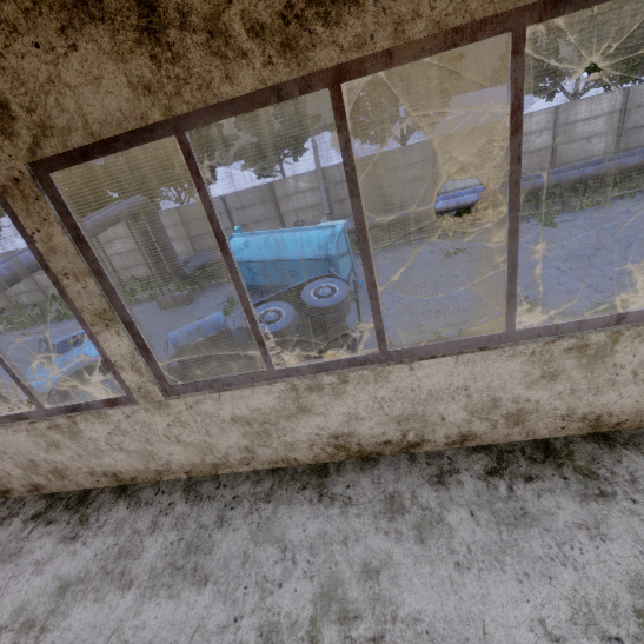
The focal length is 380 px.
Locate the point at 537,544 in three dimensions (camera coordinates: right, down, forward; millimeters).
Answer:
(1140, 1185, 2022)

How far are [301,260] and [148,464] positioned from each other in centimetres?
1229

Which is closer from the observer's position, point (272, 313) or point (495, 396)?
point (495, 396)

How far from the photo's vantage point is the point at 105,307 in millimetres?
2156

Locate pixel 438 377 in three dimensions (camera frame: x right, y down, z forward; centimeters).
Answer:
(71, 34, 233)

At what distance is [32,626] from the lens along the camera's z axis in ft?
7.20

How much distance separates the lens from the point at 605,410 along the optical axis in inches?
95.1

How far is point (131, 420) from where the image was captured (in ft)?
8.65

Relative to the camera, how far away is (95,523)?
9.04ft

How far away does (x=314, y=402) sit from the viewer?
2473mm

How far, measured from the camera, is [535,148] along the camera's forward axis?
65.1 ft

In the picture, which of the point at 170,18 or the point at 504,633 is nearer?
the point at 170,18

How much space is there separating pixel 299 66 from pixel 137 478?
3067mm

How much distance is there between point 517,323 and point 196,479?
10.8m

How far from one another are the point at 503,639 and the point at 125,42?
10.00 feet

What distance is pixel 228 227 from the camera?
22314 millimetres

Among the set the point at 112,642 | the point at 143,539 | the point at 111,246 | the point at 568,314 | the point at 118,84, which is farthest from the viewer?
the point at 111,246

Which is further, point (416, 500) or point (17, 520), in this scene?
point (17, 520)

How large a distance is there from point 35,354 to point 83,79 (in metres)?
21.0

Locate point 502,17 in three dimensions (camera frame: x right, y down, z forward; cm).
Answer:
(67, -114, 148)

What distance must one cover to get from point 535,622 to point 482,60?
94.4 meters

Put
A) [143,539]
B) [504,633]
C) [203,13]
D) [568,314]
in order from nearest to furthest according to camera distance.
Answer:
[203,13]
[504,633]
[143,539]
[568,314]

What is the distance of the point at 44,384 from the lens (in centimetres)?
846
